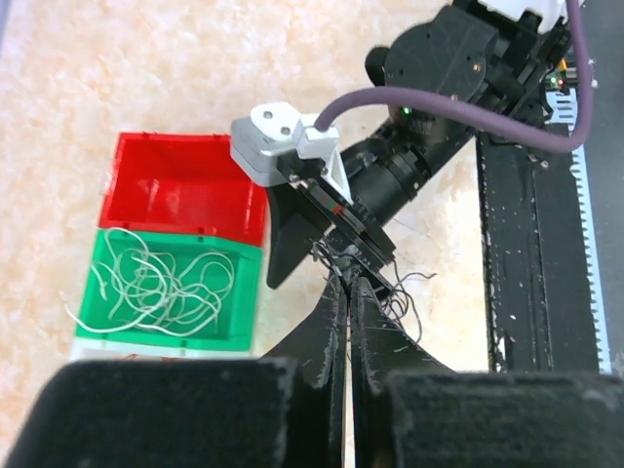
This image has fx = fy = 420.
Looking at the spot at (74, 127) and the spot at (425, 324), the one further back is the spot at (74, 127).
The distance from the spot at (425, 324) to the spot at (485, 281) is 0.091 m.
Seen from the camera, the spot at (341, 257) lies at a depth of 0.267 m.
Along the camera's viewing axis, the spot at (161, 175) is 0.582 m out.
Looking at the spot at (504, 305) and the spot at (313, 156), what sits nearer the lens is the spot at (313, 156).
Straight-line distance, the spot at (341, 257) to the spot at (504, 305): 0.311 m.
